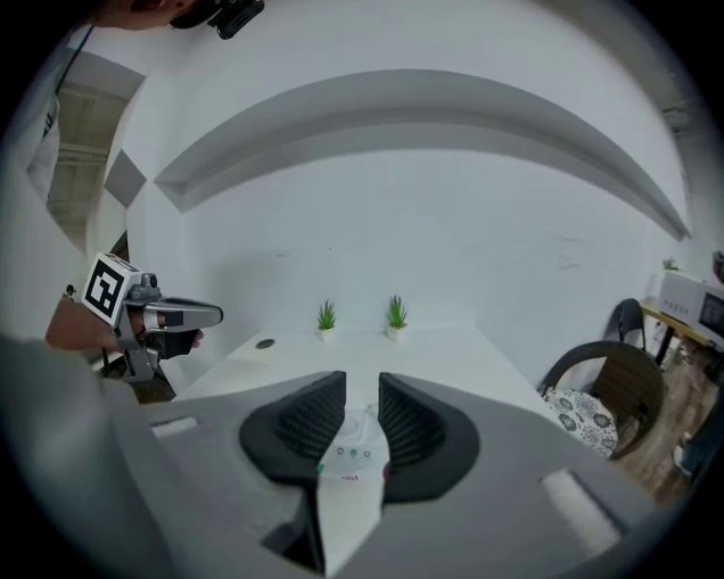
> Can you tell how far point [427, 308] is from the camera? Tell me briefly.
About 20.6 inches.
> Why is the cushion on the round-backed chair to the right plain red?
It isn't plain red; the cushion is white with a dark floral-looking pattern.
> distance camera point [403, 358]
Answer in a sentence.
Point [403, 358] sits about 16.6 inches away.
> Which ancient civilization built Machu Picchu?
Machu Picchu was built by the Inca, in the fifteenth century.
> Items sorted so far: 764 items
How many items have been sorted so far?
764 items
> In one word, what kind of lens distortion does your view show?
Fisheye
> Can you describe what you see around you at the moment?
I'm looking across a white table set against a white wall, with two small potted green plants near the back and a pale item with printed markings between my dark gripper fingers. To the left is another hand-held gripper with a black-and-white marker on it. To the right are a round-backed chair with a patterned cushion and a white appliance on a stand.
